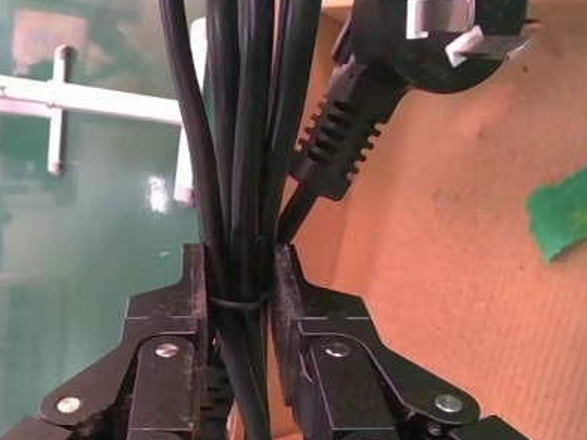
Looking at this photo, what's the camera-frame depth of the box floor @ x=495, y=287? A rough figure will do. about 31 centimetres
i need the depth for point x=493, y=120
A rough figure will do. about 31 centimetres
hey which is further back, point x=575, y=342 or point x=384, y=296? point x=384, y=296
